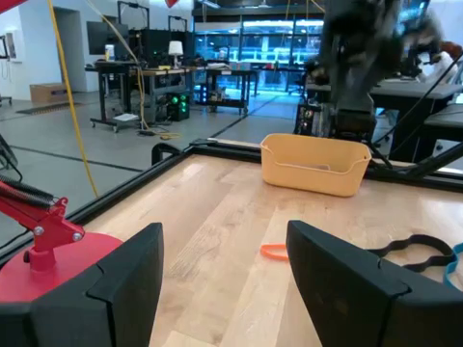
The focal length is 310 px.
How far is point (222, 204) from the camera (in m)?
0.543
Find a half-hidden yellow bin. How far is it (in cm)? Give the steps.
Pixel: (319, 173)
Edges: (262, 155), (364, 172)
Size in the image = √((364 - 262)² + (172 - 155)²) = 103 px
Physical size ≈ 18.5 cm
Distance from the camera = focal length · physical size / size in the image = 310 · 18.5 / 103 = 55.7 cm
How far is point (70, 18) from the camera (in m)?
4.960
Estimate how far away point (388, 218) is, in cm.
51.0
